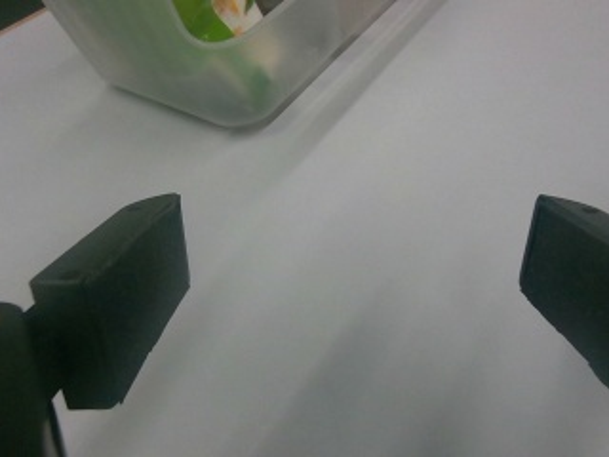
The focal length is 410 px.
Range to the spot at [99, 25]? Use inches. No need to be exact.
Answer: around 8 in
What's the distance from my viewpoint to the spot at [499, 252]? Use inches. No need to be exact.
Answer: around 6 in
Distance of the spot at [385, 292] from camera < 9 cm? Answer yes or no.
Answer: no
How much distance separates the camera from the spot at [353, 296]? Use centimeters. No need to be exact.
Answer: around 15 cm
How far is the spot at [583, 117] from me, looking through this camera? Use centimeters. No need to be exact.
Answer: around 18 cm
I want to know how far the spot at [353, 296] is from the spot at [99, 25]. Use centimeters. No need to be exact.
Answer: around 17 cm
